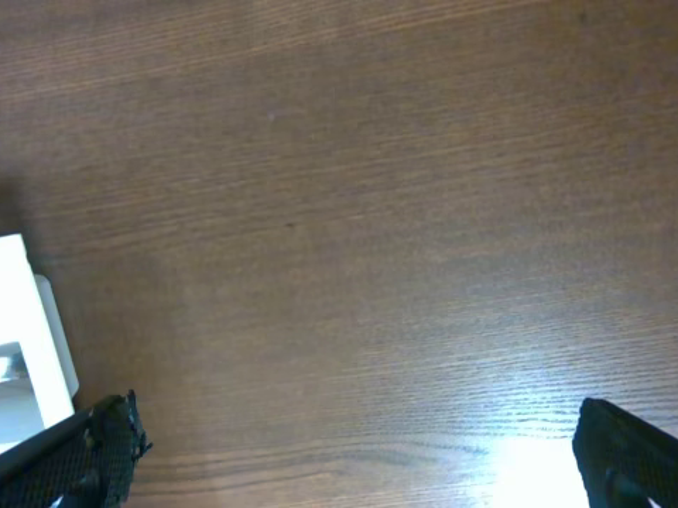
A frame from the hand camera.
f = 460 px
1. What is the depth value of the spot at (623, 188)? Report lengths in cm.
About 27.6 cm
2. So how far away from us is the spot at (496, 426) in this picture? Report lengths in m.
About 0.300 m
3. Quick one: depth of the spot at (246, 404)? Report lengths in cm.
About 31.3 cm
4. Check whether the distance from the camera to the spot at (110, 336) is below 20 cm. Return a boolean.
False
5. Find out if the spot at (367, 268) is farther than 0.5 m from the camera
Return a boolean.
False
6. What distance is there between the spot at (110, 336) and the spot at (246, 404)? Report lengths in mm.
About 103 mm
